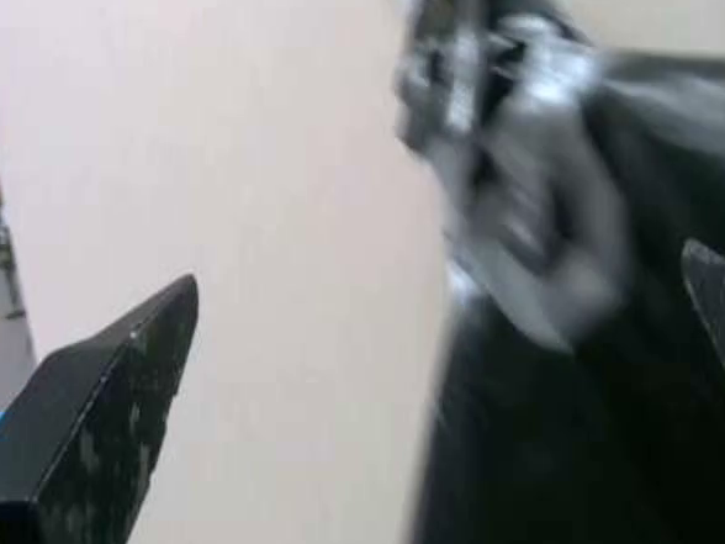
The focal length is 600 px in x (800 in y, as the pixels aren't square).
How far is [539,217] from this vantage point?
161 mm

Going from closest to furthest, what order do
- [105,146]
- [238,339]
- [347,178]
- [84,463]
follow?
1. [84,463]
2. [347,178]
3. [238,339]
4. [105,146]

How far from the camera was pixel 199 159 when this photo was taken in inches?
13.88

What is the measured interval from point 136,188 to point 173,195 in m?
0.058

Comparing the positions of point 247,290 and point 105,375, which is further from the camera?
point 247,290

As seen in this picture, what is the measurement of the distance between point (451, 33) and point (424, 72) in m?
0.014

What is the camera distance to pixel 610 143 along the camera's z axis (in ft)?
0.449

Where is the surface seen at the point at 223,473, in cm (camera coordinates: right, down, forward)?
(-7.9, 8.6, 35.4)

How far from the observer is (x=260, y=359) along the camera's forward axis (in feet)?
1.041

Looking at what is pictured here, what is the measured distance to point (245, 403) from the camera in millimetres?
331

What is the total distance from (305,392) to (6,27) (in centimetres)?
54.8

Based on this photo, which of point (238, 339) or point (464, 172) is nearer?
point (464, 172)

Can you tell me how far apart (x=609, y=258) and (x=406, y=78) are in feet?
0.264

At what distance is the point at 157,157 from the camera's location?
39.6 cm

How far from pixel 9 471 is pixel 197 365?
292 millimetres

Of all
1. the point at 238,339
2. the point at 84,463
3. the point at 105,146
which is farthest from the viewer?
the point at 105,146

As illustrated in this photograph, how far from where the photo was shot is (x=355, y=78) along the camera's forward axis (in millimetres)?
249

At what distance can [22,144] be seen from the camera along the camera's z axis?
621mm

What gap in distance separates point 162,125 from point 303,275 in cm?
16.3

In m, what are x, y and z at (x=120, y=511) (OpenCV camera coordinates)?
(-0.038, 0.028, 0.097)

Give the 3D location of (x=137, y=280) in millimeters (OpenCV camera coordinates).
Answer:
(-158, 4, 430)

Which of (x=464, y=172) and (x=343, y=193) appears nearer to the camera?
(x=464, y=172)

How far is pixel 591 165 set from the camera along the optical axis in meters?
0.143
